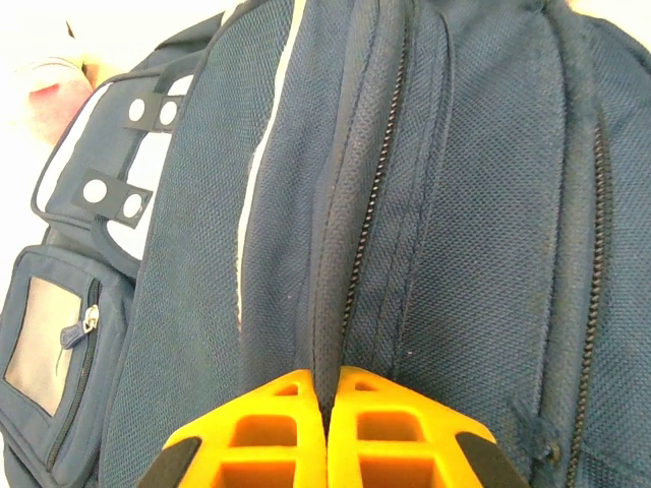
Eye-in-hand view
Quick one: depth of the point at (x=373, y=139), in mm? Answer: Depth: 80 mm.
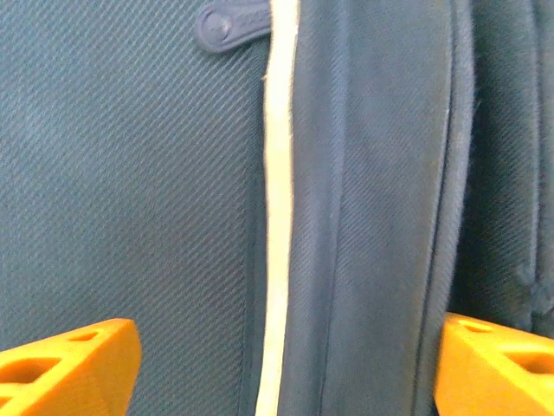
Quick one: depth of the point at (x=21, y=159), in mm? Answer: Depth: 127 mm.
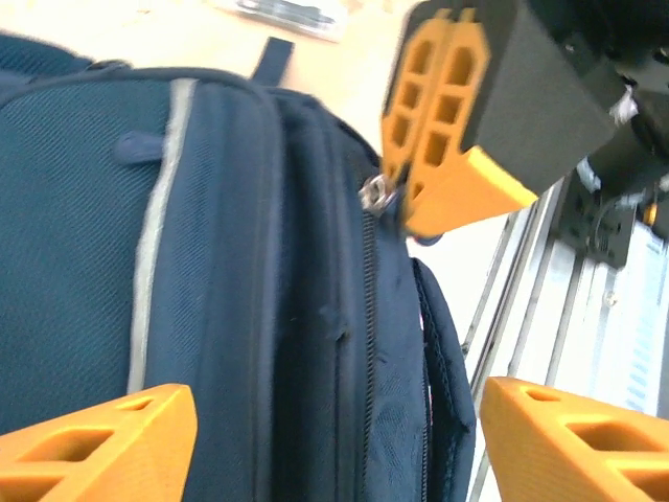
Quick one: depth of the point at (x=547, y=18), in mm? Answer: Depth: 102 mm.
